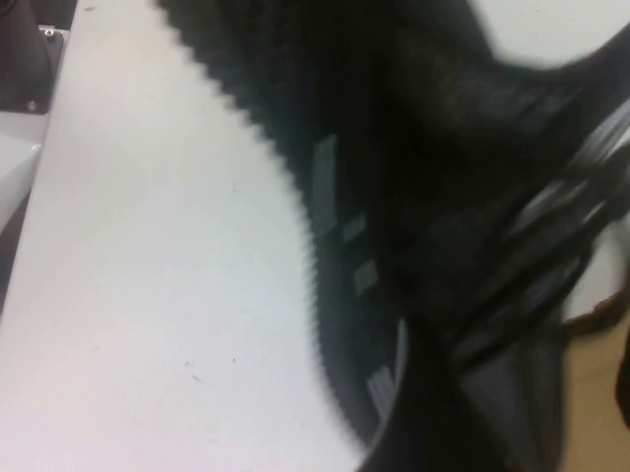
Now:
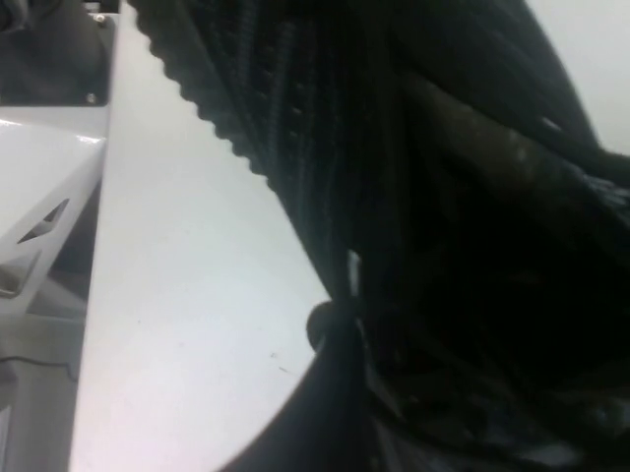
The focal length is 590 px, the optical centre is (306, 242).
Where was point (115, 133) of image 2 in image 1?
[55, 139]
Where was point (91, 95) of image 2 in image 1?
[32, 103]
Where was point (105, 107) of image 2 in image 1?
[45, 115]
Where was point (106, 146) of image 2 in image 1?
[44, 150]
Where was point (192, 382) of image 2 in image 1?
[106, 384]
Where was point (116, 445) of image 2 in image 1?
[21, 443]
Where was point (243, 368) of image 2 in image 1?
[159, 373]
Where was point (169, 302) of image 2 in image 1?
[91, 305]
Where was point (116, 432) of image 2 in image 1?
[22, 429]
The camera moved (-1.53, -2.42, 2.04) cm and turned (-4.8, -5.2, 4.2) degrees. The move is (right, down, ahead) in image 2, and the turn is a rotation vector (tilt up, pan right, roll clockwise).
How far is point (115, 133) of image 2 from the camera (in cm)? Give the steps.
In image 1: (55, 139)
Lens distortion: small
Corrected for the turn = (55, 139) rotated by (4.8, 5.2, -4.2) degrees = (104, 108)
Parallax in y = 108 - 133 = -25 px
Pixels from centre = 108 - 242 = -134 px
Depth = (focal length * move down - pixels from centre * move ahead) / parallax = (590 * (-2.42) - (-134) * 2.04) / (-25) = (-1427.8 - (-273.36)) / (-25) = -1154.44 / (-25) = 46.2 cm
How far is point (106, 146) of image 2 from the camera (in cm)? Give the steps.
In image 1: (44, 150)
Lens distortion: small
Corrected for the turn = (44, 150) rotated by (4.8, 5.2, -4.2) degrees = (95, 120)
Parallax in y = 120 - 146 = -26 px
Pixels from centre = 120 - 242 = -122 px
Depth = (focal length * move down - pixels from centre * move ahead) / parallax = (590 * (-2.42) - (-122) * 2.04) / (-26) = (-1427.8 - (-248.88)) / (-26) = -1178.92 / (-26) = 45.3 cm
